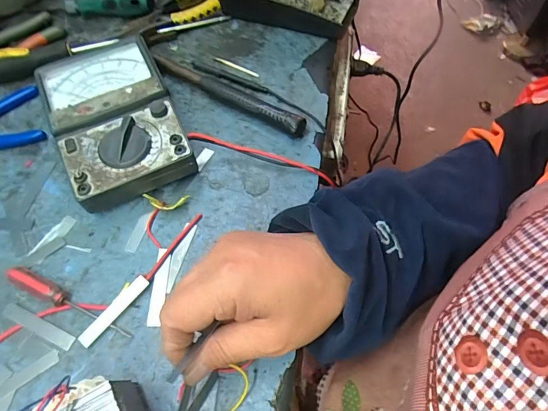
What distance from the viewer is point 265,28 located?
1.583ft

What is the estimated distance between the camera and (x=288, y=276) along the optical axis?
0.759 ft

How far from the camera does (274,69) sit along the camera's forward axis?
0.448 metres

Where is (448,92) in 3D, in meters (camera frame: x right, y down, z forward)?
(0.690, -0.446, 1.528)

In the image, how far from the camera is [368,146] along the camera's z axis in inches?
53.85

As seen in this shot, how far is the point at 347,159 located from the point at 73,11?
3.320 ft

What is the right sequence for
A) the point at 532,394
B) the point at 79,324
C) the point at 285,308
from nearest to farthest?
the point at 532,394 < the point at 285,308 < the point at 79,324

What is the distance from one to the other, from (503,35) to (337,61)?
159.4cm

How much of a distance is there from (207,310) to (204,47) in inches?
14.25

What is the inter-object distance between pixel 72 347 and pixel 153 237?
0.347 ft

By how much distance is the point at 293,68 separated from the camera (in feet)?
1.459

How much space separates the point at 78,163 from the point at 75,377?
0.578ft

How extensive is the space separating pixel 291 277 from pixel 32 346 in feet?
0.742

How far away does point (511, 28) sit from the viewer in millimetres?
1689

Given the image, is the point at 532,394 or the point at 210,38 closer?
the point at 532,394

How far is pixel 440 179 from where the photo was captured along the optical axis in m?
0.316

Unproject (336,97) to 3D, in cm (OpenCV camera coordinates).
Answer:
(7.4, -12.9, 46.2)

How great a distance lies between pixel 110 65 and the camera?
0.400m

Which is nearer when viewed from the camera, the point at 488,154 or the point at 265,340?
the point at 265,340

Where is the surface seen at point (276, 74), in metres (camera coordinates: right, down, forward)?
(0.003, -0.150, 0.443)

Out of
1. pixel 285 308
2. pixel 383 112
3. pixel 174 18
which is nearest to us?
pixel 285 308

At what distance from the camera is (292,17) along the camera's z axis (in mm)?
457

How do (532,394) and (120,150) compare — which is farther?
(120,150)
